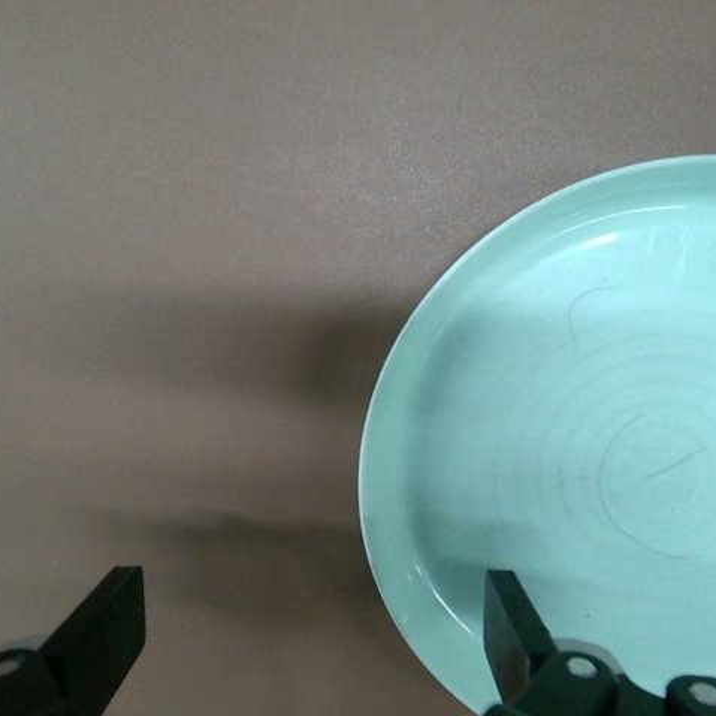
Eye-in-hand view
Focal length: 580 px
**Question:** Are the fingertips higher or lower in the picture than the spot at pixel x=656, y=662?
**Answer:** higher

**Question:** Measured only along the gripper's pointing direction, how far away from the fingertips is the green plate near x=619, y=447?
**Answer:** 16 millimeters

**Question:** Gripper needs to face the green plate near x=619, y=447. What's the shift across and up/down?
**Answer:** 92 millimeters to the right, then 35 millimeters up

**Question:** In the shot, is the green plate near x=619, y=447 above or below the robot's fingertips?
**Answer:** above

